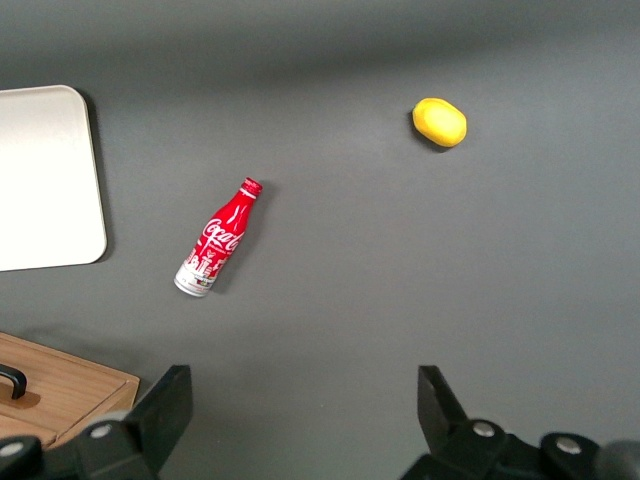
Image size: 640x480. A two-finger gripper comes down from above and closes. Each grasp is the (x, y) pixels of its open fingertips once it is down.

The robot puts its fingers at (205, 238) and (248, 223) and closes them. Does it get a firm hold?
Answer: No

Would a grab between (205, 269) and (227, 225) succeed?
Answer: No

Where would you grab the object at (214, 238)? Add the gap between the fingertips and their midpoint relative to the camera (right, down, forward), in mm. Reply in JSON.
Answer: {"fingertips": [[203, 222], [243, 248]], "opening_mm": 71, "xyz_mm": [-152, -8, 579]}

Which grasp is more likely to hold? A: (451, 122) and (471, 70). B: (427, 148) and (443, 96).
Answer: B

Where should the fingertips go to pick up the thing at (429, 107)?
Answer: [[422, 144], [453, 102]]

